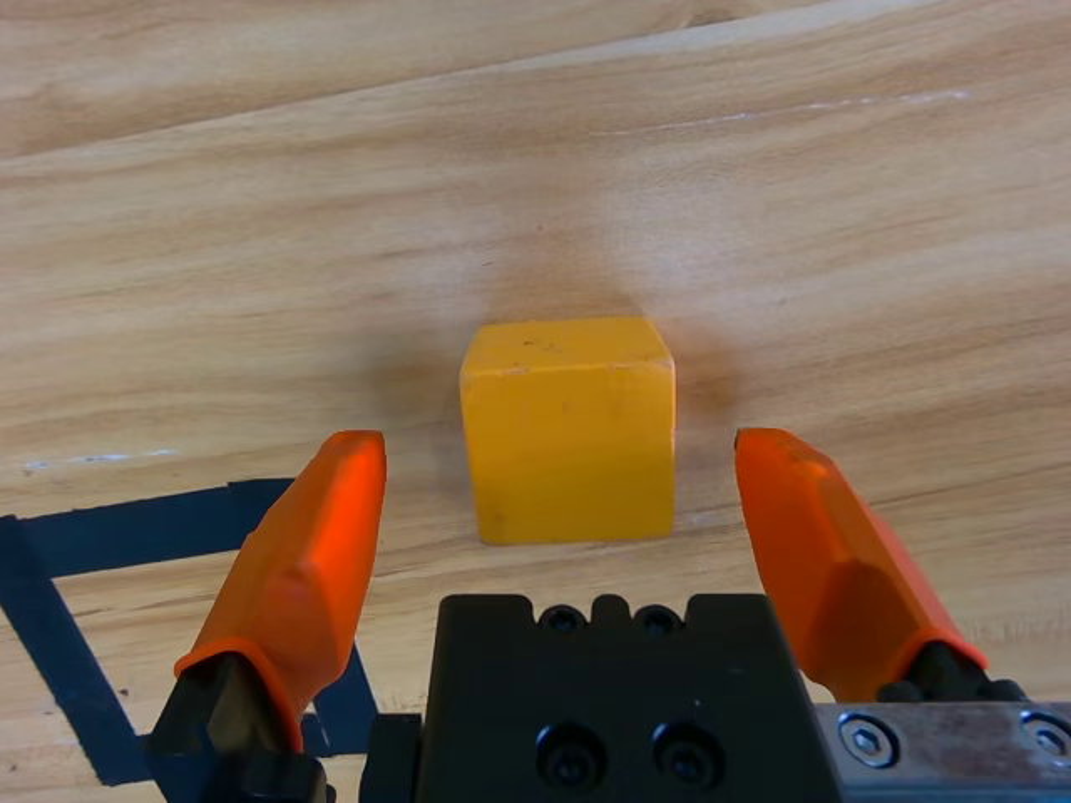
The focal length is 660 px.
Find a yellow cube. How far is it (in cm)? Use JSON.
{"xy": [566, 400], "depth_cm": 12.3}
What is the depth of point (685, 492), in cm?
17.5
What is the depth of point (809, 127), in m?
0.140
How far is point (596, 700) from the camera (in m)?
0.067
